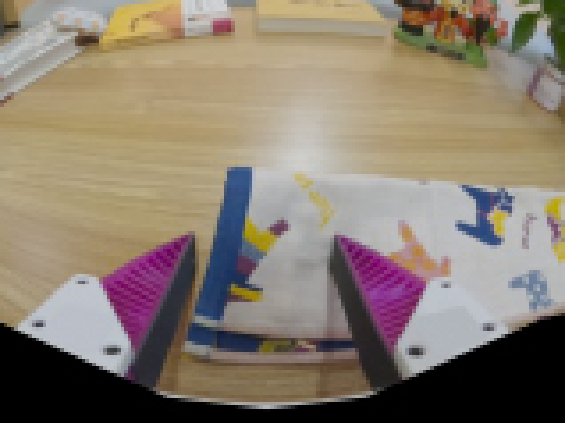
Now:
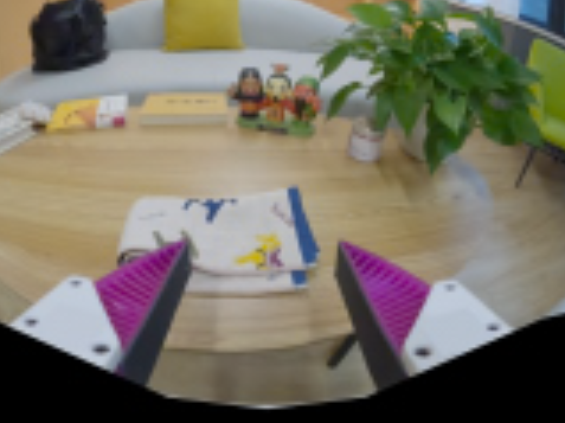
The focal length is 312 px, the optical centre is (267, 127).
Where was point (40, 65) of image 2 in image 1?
out of view
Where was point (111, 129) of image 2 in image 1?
[211, 38]
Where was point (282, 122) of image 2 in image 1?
[454, 44]
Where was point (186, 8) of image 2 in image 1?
out of view
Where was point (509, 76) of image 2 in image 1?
out of view
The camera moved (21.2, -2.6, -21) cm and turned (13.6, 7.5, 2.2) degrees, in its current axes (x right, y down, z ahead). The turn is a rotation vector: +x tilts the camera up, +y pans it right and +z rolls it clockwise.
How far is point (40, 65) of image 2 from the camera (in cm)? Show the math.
Same point in image 1: out of view, so can't triangulate
Depth ≈ 109.0 cm
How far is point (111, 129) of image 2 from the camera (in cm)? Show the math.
Same point in image 1: (211, 38)
Lens distortion: too large to triangulate
Depth ≈ 64.2 cm
